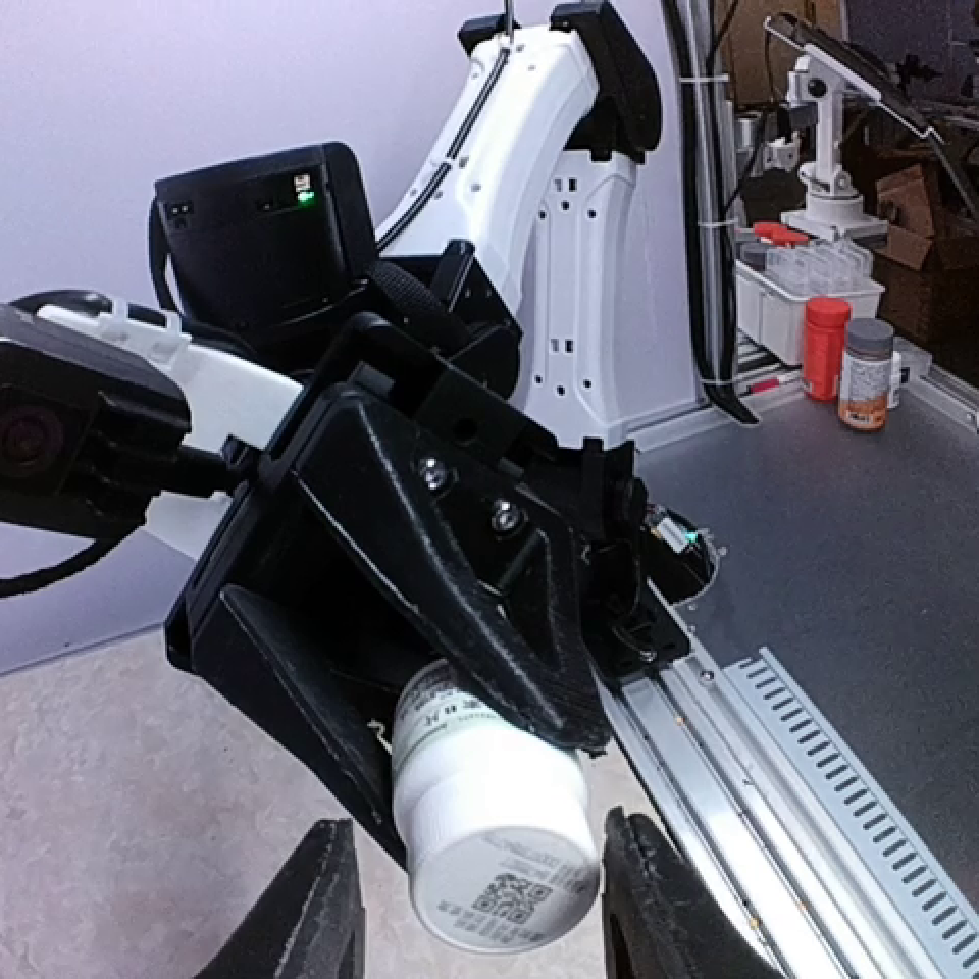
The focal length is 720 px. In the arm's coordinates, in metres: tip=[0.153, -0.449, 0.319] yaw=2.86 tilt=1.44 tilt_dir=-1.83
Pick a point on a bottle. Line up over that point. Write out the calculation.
Bottle: pixel (490, 800)
Spot straight below the gripper: (480, 846)
Error right in the image ≈ 0.005 m
Error up in the image ≈ -0.002 m
Image right, in the arm's axes = (cos(yaw), sin(yaw)) = (cos(2.86), sin(2.86)) = (-0.961, 0.278)
Image up, in the arm's axes = (-sin(yaw), cos(yaw)) = (-0.278, -0.961)
Move = error right × image right + error up × image up = 0.005 × (-0.961, 0.278) + (-0.002) × (-0.278, -0.961) = (-0.004, 0.003) m
New position = tip + move = (0.153, -0.449) + (-0.004, 0.003) = (0.149, -0.446) m
Distance to move = √((-0.004)² + 0.003²) = 0.005 m
Lined up before the move (within 0.02 m)? 0.005 < 0.02, so yes
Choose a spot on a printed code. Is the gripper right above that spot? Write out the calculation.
Printed code: pixel (512, 898)
Spot straight below the gripper: (480, 846)
Error right in the image ≈ 0.005 m
Error up in the image ≈ -0.010 m
Image right, in the arm's axes = (cos(yaw), sin(yaw)) = (cos(2.86), sin(2.86)) = (-0.961, 0.278)
Image up, in the arm's axes = (-sin(yaw), cos(yaw)) = (-0.278, -0.961)
Move = error right × image right + error up × image up = 0.005 × (-0.961, 0.278) + (-0.010) × (-0.278, -0.961) = (-0.002, 0.011) m
New position = tip + move = (0.153, -0.449) + (-0.002, 0.011) = (0.151, -0.438) m
Distance to move = √((-0.002)² + 0.011²) = 0.011 m
Lined up (within 0.02 m)? 0.011 < 0.02, so yes
